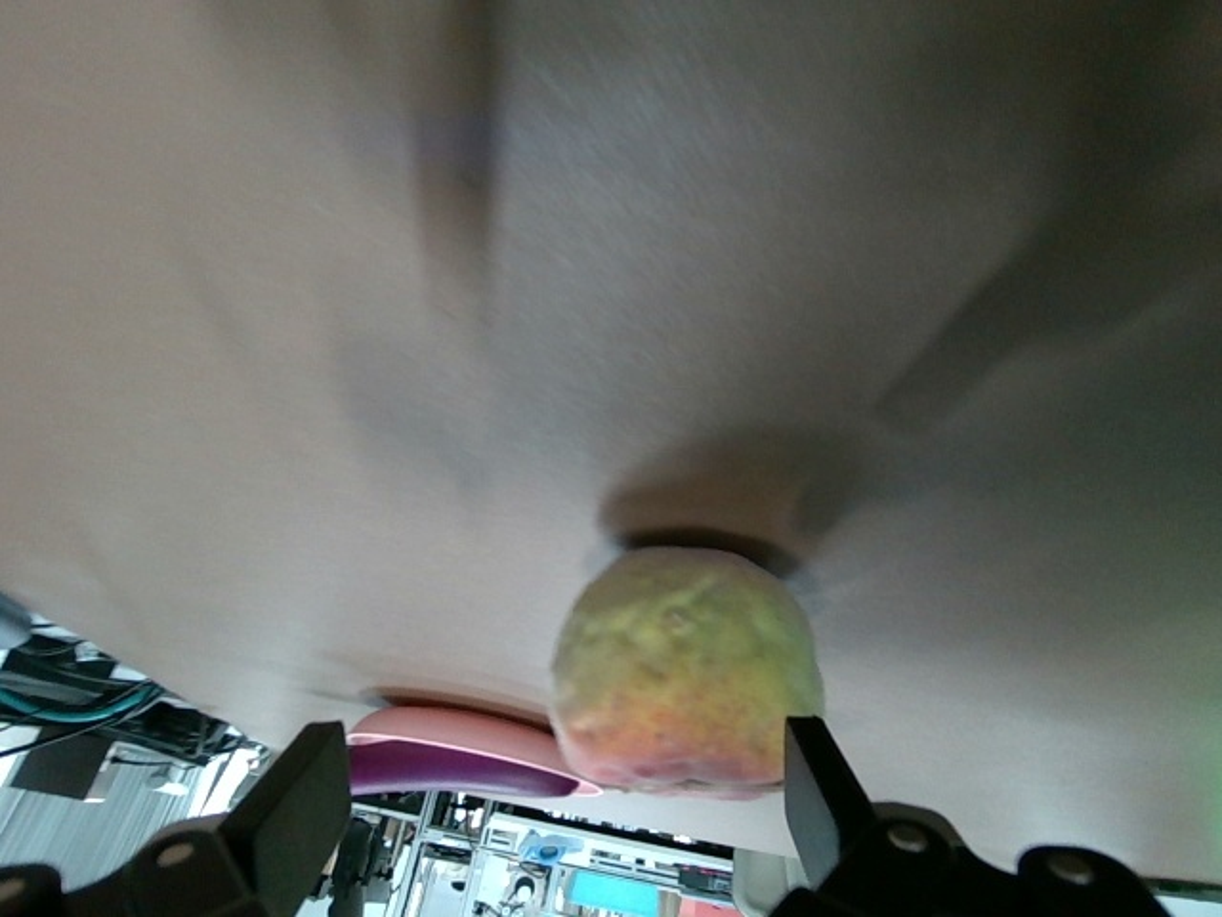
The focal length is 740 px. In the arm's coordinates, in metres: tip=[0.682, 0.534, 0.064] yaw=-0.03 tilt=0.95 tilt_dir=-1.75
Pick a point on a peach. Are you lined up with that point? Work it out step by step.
Peach: at (688, 669)
Spot straight below the gripper: (620, 485)
Offset right in the image ≈ 0.024 m
Offset up in the image ≈ -0.002 m
Image right, in the arm's axes = (cos(yaw), sin(yaw)) = (cos(-0.03), sin(-0.03)) = (1.000, -0.030)
Image up, in the arm's axes = (-sin(yaw), cos(yaw)) = (0.030, 1.000)
Move = offset right × image right + offset up × image up = 0.024 × (1.000, -0.030) + (-0.002) × (0.030, 1.000) = (0.024, -0.003) m
Goal = tip + move = (0.682, 0.534) + (0.024, -0.003) = (0.706, 0.531) m
Distance to move = √(0.024² + (-0.003)²) = 0.024 m
Lined up (within 0.02 m)? 0.024 ≥ 0.02, so no
